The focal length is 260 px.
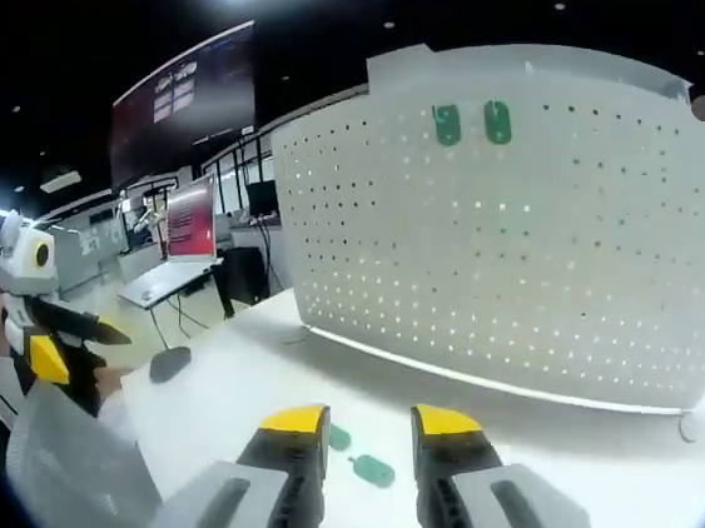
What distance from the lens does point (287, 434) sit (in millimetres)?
73

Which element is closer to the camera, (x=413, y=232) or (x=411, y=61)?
(x=413, y=232)

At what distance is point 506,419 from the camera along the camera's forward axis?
0.754 ft

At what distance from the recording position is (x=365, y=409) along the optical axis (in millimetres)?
292

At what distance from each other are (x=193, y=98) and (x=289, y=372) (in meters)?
0.705

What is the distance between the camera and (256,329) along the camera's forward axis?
517 mm

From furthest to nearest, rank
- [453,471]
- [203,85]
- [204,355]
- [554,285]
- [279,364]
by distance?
[203,85], [204,355], [279,364], [554,285], [453,471]

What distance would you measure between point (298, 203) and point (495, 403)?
15.73 inches

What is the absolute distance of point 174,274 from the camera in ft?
2.067

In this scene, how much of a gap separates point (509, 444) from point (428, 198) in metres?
0.287

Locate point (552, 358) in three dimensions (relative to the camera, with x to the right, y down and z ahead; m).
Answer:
(0.229, 0.105, 0.225)

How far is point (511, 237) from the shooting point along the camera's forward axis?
22.9 centimetres

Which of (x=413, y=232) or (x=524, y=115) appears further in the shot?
(x=413, y=232)

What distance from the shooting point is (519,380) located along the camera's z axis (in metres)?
0.259

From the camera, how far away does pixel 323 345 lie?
1.450 feet

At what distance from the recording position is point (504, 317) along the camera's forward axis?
0.256m

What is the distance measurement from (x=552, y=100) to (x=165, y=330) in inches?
121.51

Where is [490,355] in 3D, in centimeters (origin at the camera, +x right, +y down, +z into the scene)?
(16.8, 11.1, 27.8)

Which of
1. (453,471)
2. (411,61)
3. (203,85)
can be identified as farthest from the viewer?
(411,61)

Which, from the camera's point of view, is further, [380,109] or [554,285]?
[380,109]

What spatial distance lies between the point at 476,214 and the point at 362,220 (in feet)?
0.478

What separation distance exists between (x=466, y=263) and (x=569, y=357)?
0.169 m

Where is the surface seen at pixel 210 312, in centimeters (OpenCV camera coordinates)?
(-154.2, 49.6, 255.1)
